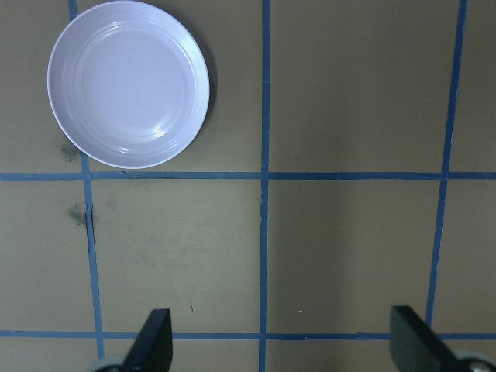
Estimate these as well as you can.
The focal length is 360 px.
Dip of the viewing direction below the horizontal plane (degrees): 79
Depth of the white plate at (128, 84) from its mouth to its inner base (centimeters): 2.2
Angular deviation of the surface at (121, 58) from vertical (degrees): 87
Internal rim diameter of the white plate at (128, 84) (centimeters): 18.4
